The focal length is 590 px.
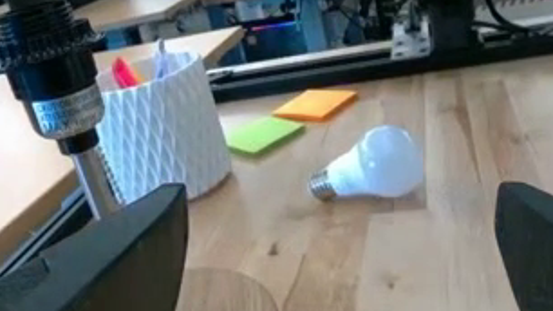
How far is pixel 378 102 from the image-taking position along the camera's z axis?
2.232ft

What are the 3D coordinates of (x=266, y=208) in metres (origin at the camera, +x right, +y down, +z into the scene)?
(-0.008, 0.045, 0.514)

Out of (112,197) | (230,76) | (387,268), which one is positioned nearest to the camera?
(112,197)

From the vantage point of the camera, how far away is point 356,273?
1.317 feet

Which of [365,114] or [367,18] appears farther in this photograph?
[367,18]

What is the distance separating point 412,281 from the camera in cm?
37.9

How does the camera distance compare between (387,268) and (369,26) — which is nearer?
(387,268)

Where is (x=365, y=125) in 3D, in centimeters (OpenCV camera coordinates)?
(9.7, -3.3, 62.7)

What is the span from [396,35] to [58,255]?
2.634 ft

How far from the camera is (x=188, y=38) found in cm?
144.5

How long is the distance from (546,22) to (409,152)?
0.38 meters

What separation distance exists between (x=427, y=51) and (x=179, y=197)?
0.68 m

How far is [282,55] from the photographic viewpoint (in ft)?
8.52

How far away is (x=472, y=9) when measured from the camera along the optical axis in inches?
27.42

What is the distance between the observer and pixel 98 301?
71 mm

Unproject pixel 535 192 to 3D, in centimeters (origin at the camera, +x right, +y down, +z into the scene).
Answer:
(4.4, 0.6, 9.9)

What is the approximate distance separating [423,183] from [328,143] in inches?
5.69

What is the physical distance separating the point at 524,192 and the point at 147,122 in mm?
443

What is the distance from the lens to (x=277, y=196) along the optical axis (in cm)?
53.1

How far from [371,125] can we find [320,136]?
0.181ft

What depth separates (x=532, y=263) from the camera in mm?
94

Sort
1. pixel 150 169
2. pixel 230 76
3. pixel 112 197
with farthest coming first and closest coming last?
pixel 230 76, pixel 150 169, pixel 112 197

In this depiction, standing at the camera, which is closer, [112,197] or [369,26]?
[112,197]
